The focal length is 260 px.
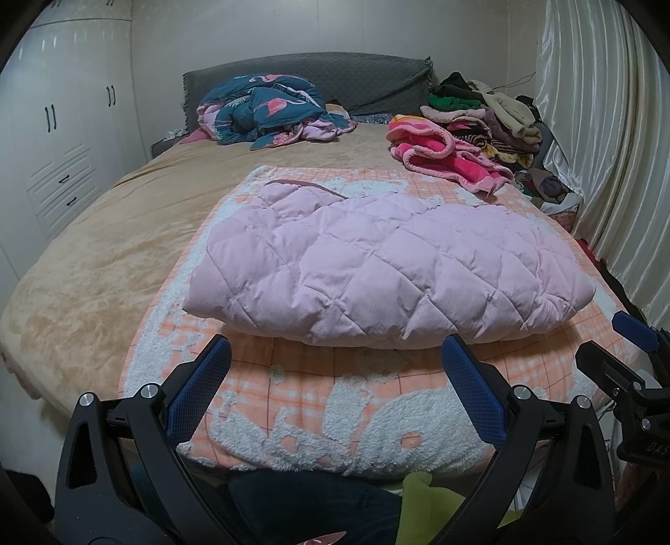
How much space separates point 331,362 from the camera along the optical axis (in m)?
0.294

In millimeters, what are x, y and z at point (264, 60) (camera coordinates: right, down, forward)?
(-598, -1741, 1601)

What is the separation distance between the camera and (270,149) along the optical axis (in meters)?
1.102

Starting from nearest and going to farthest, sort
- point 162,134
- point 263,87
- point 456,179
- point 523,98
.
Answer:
1. point 456,179
2. point 263,87
3. point 523,98
4. point 162,134

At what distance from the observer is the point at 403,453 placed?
227 millimetres

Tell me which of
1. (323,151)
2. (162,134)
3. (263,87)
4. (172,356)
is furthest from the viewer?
(162,134)

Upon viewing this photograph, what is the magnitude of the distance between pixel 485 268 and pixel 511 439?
269mm

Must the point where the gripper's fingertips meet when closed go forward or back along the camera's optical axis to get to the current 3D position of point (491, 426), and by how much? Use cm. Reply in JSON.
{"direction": "back", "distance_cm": 7.0}

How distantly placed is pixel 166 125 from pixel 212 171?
1.926 m

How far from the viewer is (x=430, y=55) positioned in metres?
1.605

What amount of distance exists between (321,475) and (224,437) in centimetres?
11.8

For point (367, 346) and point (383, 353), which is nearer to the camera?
point (367, 346)

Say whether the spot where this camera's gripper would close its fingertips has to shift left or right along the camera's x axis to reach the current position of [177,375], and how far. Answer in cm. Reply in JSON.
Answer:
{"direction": "left", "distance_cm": 5.8}

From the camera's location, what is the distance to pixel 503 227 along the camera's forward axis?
1.122ft

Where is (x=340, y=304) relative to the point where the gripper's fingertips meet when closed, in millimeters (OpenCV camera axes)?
(5, 2, 121)

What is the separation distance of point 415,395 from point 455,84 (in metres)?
2.269

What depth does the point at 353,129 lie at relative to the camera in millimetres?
1455

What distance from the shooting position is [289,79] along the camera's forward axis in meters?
1.288

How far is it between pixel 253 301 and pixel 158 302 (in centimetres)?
23.6

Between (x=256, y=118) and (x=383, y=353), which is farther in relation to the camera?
(x=256, y=118)

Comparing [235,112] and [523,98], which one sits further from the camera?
[523,98]

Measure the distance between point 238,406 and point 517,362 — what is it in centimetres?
36.8

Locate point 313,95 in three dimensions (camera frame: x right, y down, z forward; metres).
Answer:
(-0.131, -1.063, 1.348)

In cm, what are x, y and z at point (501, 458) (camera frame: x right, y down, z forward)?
(4.2, 4.8, 4.1)

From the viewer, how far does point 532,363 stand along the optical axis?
27.3 centimetres

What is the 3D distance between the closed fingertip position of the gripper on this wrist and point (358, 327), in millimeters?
124

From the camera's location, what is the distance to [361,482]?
22.9cm
